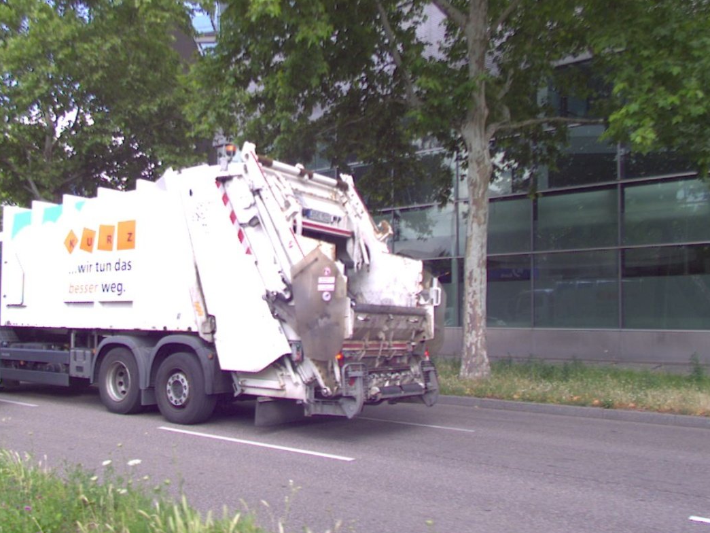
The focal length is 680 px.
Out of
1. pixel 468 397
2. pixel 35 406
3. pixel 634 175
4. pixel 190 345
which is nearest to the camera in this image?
pixel 468 397

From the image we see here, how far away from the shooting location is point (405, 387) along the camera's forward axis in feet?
23.8

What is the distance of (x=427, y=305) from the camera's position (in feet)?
23.3

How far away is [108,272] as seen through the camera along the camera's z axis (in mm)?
9913

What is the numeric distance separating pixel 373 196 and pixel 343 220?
44cm

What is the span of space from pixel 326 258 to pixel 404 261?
907 mm

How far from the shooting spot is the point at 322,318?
7697 mm

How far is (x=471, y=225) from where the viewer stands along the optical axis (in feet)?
28.3

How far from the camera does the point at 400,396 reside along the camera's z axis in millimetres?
7280

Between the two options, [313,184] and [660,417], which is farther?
[660,417]

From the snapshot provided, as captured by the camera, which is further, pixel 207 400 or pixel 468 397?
pixel 207 400

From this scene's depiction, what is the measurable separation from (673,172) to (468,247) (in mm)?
21972

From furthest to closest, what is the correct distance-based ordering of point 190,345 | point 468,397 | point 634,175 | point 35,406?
point 634,175 > point 190,345 > point 35,406 > point 468,397

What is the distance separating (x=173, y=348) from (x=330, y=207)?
346cm

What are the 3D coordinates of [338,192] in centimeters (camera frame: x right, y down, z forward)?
(-20, -80, 769)

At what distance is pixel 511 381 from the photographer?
7.37 metres

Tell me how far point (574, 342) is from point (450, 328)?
222 centimetres

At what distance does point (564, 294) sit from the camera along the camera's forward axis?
859 cm

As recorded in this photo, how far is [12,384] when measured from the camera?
311 inches

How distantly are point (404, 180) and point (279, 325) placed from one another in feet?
7.33

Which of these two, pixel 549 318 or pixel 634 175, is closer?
pixel 549 318

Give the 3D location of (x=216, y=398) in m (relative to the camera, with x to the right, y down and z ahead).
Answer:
(-1.84, 1.71, 8.83)

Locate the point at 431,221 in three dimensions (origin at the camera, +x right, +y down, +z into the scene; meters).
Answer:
(0.75, -0.44, 7.11)
